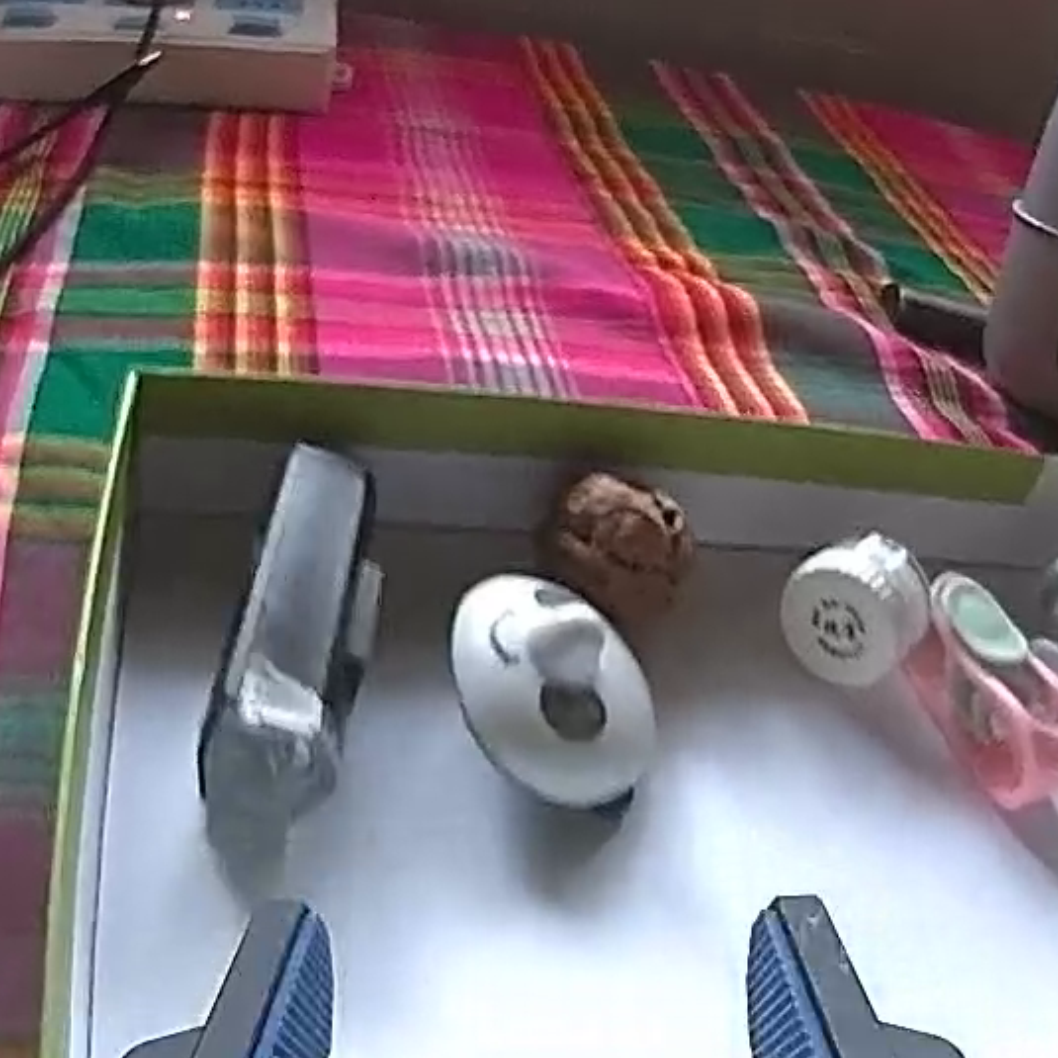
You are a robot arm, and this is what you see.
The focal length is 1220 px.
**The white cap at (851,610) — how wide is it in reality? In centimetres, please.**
3.0 centimetres

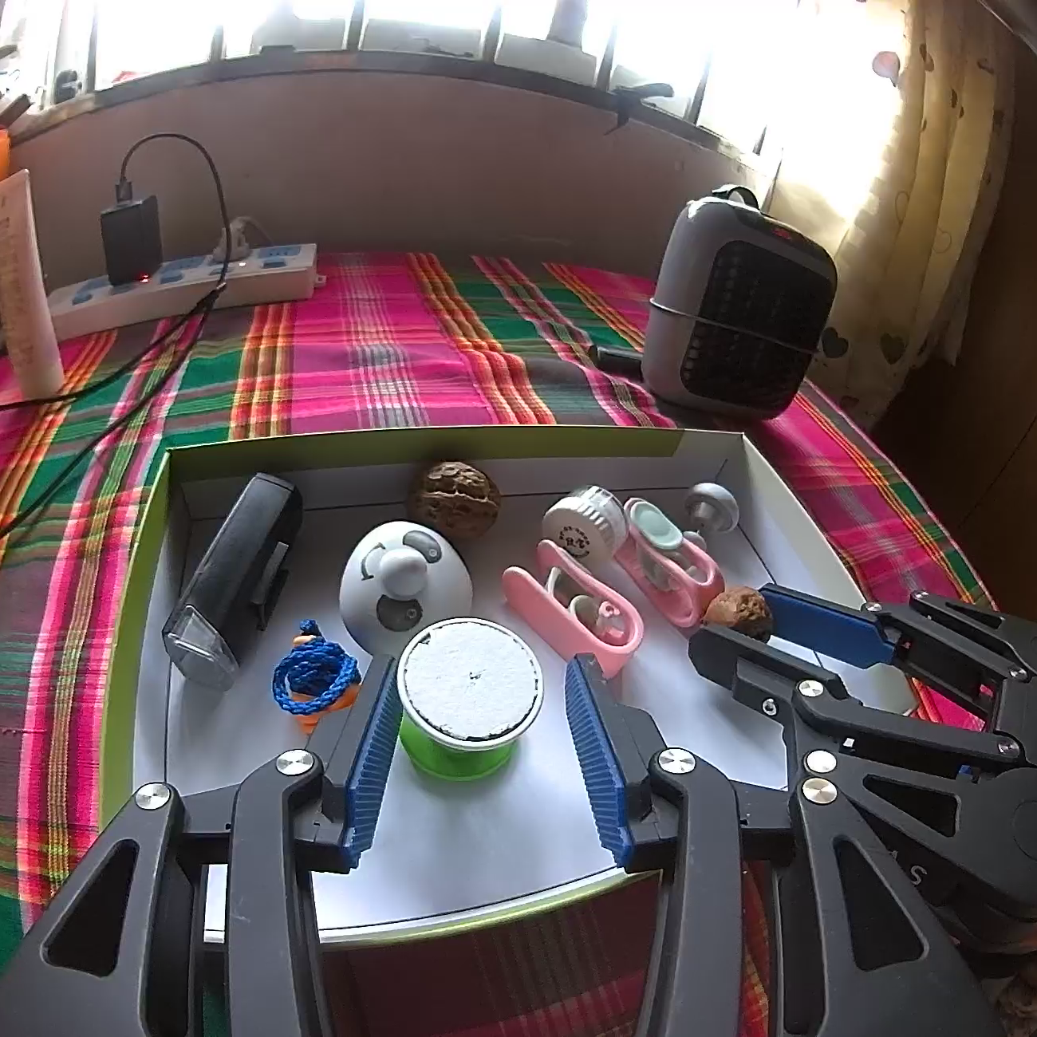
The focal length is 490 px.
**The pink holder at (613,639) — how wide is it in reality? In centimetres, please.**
2.5 centimetres

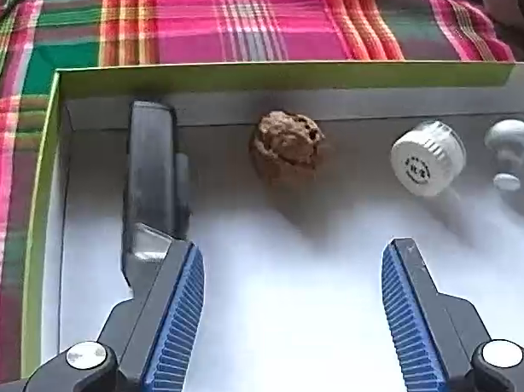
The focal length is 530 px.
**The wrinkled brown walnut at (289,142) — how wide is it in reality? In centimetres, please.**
2.8 centimetres

